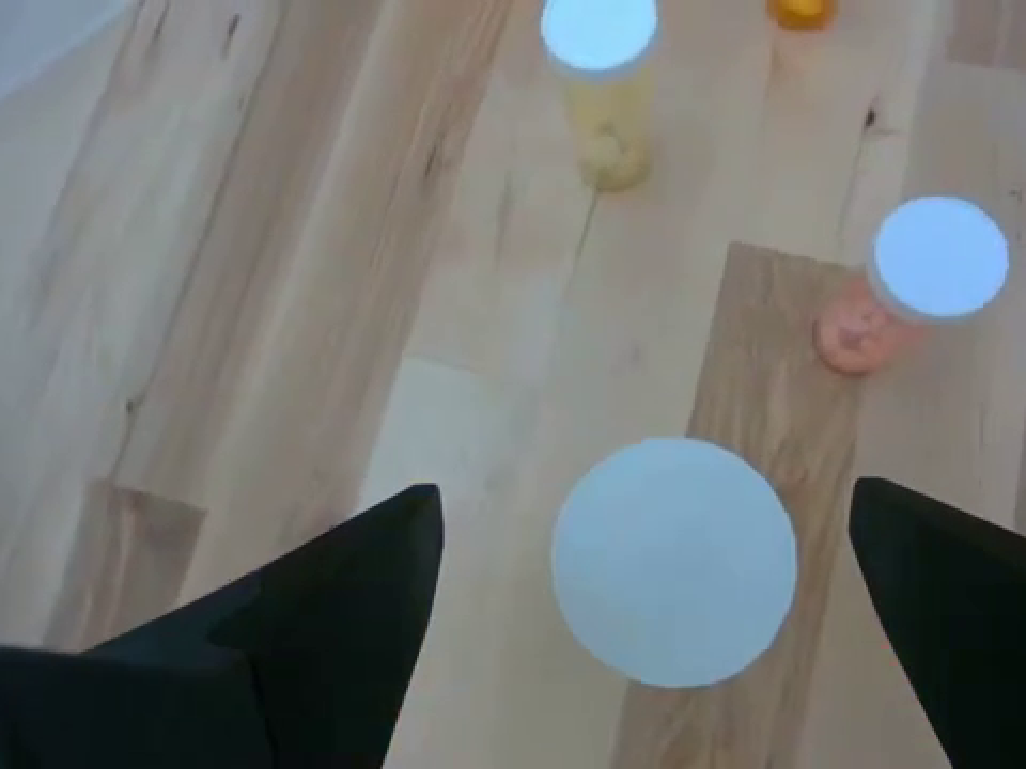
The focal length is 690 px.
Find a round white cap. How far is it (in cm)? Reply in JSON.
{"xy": [674, 541], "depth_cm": 12.8}
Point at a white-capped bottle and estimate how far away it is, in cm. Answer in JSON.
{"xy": [612, 150], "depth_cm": 19.4}
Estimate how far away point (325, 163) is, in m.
0.224
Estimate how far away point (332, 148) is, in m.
0.225
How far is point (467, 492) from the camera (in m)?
0.200
